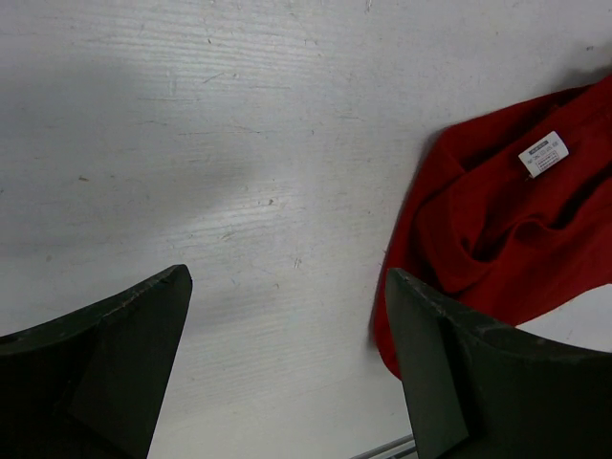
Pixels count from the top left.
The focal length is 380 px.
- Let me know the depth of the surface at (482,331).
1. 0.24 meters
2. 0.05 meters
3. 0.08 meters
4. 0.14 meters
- 3. 0.08 meters
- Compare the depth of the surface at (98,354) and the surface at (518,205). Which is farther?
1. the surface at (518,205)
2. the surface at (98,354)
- 1. the surface at (518,205)
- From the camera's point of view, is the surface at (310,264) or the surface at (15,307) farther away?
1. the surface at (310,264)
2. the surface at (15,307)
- 1. the surface at (310,264)
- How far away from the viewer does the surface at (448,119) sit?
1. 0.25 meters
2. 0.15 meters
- 1. 0.25 meters
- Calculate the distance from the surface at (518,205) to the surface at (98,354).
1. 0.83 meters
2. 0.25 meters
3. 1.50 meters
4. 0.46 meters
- 2. 0.25 meters
